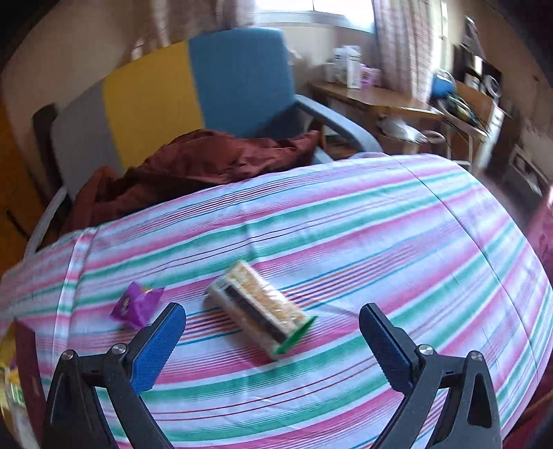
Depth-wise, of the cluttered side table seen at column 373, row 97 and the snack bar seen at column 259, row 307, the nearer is the snack bar.
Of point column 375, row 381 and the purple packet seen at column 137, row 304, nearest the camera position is point column 375, row 381.
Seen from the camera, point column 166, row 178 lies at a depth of 382 millimeters.
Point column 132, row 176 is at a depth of 400 millimeters.
